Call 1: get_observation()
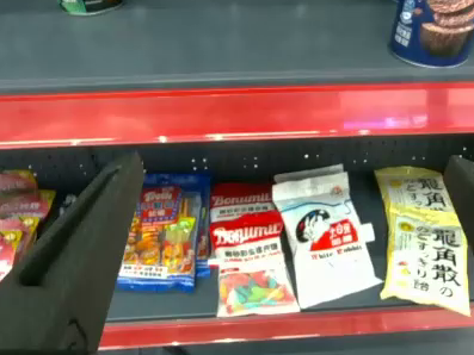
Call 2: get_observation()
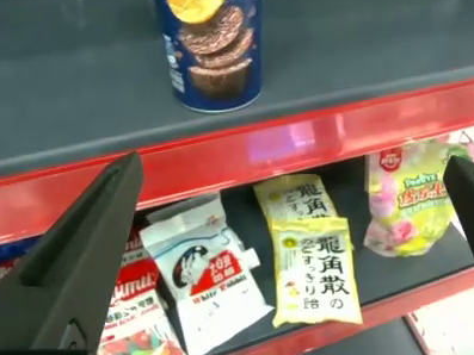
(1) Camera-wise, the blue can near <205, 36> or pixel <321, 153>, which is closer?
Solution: The blue can near <205, 36>
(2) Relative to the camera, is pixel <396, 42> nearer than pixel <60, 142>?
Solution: No
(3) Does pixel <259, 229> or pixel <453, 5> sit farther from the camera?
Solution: Pixel <259, 229>
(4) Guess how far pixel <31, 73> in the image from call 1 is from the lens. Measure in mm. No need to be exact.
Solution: 314 millimetres
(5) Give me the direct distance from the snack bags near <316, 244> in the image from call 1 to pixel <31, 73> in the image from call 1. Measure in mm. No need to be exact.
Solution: 463 millimetres
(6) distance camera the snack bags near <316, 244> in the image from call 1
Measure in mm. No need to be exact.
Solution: 623 millimetres
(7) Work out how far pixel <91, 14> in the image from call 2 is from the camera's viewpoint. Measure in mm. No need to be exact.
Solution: 400 millimetres
